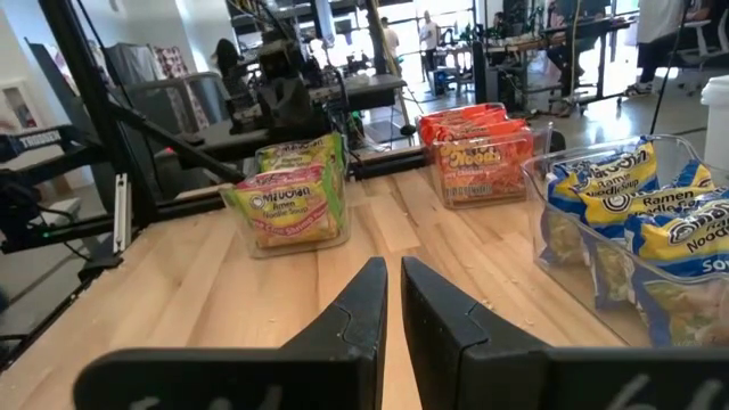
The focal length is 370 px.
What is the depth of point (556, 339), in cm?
29.9
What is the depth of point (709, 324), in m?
0.25
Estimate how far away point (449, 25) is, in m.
4.24
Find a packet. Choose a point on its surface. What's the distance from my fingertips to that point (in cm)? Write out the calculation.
Where the fingertips would meet: pixel (397, 270), depth ≈ 10.9 cm
Packet: pixel (287, 203), depth ≈ 47.6 cm
Ahead = object depth − fingertip depth = 47.6 − 10.9 = 36.7 cm
Right of the fingertips ≈ -10.7 cm
Down from the fingertips ≈ -2.4 cm
Straight-line distance = √(ahead² + right² + down²) = √(36.7² + (-10.7)² + (-2.4)²) = 38.3 cm
